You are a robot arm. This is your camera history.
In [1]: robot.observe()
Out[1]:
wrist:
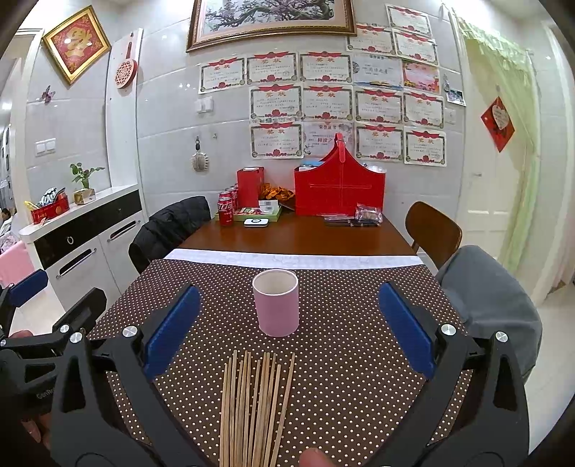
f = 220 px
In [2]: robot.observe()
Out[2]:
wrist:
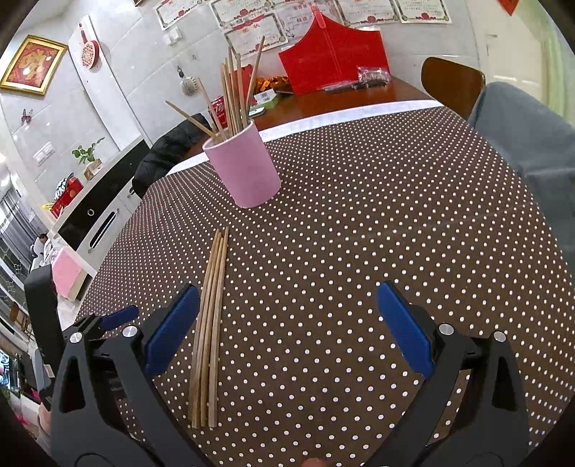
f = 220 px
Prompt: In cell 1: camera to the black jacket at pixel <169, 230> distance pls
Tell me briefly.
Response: Somewhere near 80.0 centimeters.

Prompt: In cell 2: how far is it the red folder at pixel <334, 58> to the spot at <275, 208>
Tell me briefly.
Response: It's about 71.6 centimeters.

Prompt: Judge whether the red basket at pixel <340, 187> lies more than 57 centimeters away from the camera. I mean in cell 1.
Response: Yes.

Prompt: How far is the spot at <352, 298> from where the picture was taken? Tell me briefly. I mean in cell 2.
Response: Close to 17.9 centimeters.

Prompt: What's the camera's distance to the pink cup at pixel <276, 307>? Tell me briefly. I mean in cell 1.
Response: 35.2 centimeters from the camera.

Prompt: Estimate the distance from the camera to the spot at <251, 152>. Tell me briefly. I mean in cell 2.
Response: It's 28.1 centimeters away.

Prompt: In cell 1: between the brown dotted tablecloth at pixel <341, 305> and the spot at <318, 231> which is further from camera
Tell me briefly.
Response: That would be the spot at <318, 231>.

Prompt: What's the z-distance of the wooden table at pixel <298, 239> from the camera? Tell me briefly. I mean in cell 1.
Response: Depth: 78.0 centimeters.

